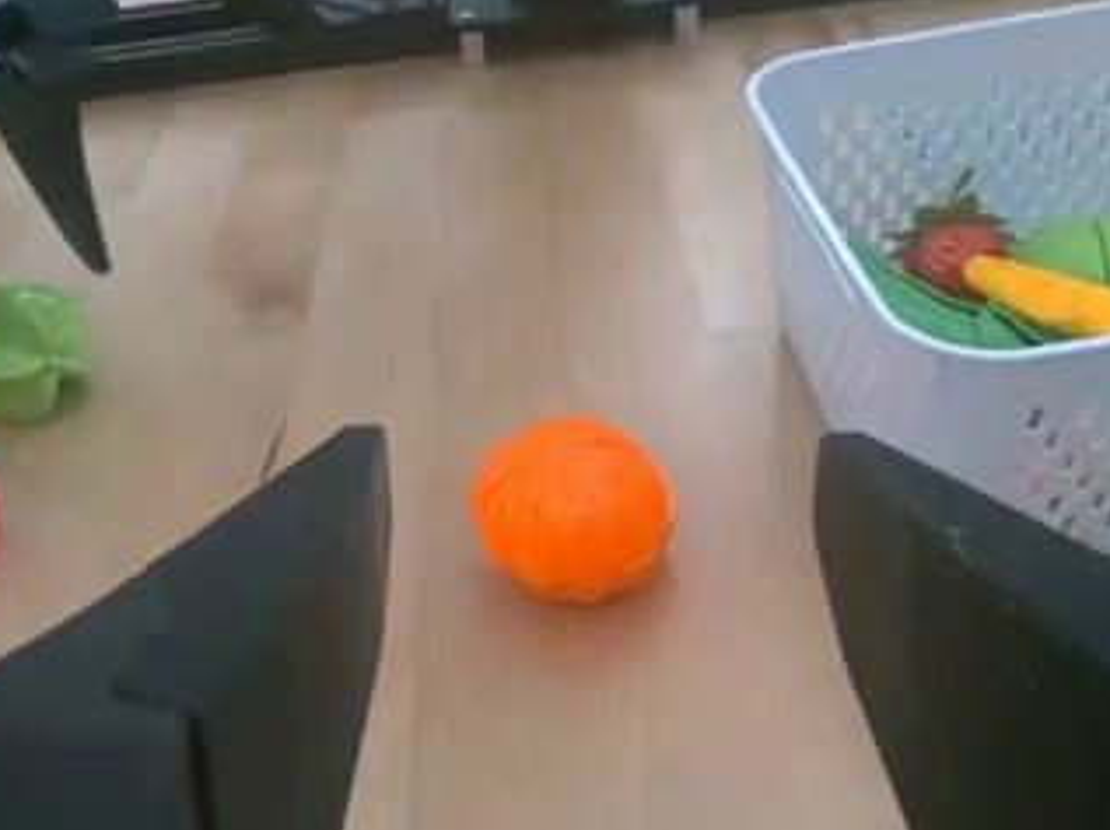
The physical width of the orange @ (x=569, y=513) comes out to 2 inches.
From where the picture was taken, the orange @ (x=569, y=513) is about 11 inches away.
